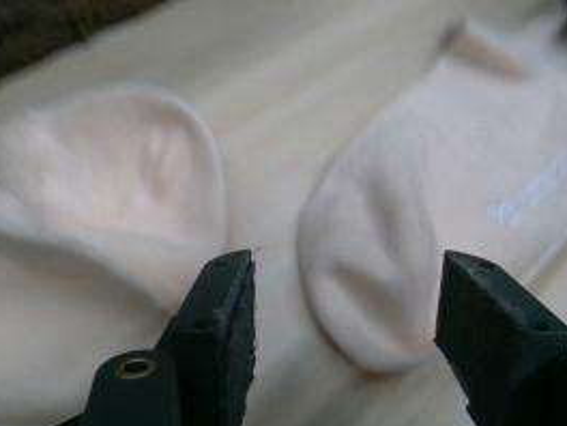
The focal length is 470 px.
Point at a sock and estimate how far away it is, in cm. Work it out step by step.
Pixel: (480, 166)
Endpoints: (388, 108), (547, 260)
Apparent span = √((547 − 388)² + (260 − 108)²) = 220 px
Real span ≈ 8.0 cm
Distance from the camera = focal length × real span / apparent span = 470 × 8.0 / 220 = 17.1 cm
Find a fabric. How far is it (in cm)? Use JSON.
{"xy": [1, 300], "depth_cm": 12.4}
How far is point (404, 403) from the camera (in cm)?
12.8
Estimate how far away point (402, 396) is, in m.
0.128
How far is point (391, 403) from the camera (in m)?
0.127
